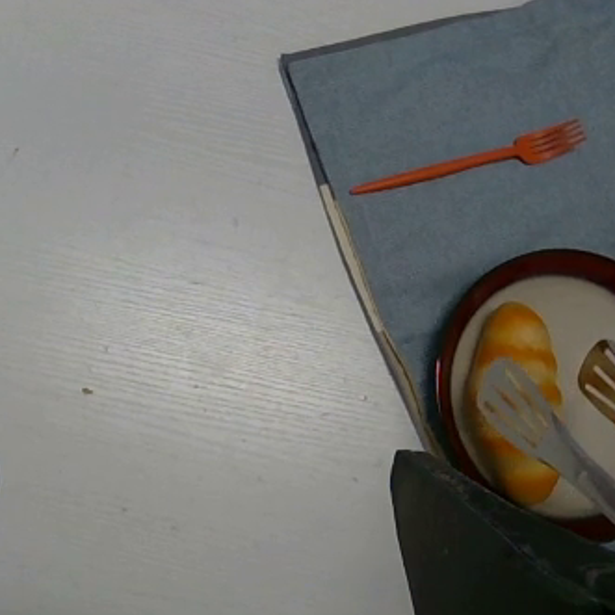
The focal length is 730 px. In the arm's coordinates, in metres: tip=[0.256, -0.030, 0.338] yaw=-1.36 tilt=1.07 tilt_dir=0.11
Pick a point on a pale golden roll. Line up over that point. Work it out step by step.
Pale golden roll: at (513, 329)
Spot straight below the gripper: (123, 496)
Offset right in the image ~ 0.252 m
Offset up in the image ~ 0.108 m
Image right, in the arm's axes = (cos(yaw), sin(yaw)) = (cos(-1.36), sin(-1.36)) = (0.209, -0.978)
Image up, in the arm's axes = (-sin(yaw), cos(yaw)) = (0.978, 0.209)
Move = offset right * image right + offset up * image up = 0.252 * (0.209, -0.978) + 0.108 * (0.978, 0.209) = (0.158, -0.224) m
Target = tip + move = (0.256, -0.030) + (0.158, -0.224) = (0.414, -0.254) m
Length of the move = sqrt(0.158**2 + (-0.224)**2) = 0.274 m
Lined up before the move (within 0.02 m)? 0.274 >= 0.02, so no
